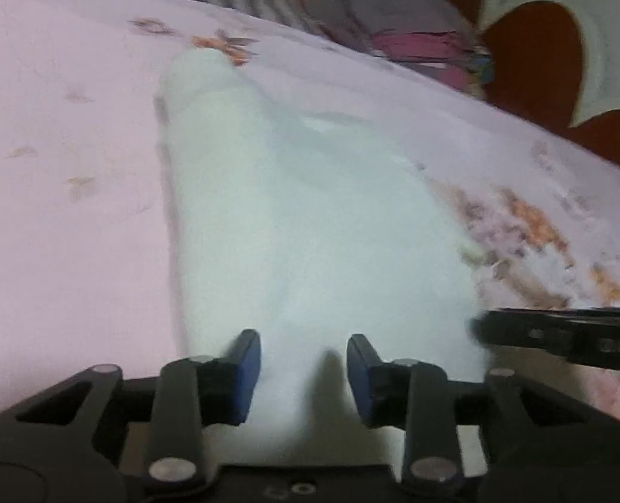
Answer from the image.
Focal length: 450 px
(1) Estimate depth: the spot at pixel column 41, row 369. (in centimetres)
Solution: around 13.0 cm
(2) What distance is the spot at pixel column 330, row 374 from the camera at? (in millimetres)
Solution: around 168 mm
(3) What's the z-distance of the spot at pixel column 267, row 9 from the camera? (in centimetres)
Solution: around 146.0 cm
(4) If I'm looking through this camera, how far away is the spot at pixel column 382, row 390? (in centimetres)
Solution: around 10.9 cm
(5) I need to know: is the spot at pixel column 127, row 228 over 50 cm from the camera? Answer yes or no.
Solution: no
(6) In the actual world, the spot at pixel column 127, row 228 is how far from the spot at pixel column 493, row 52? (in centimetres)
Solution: around 187.5 cm
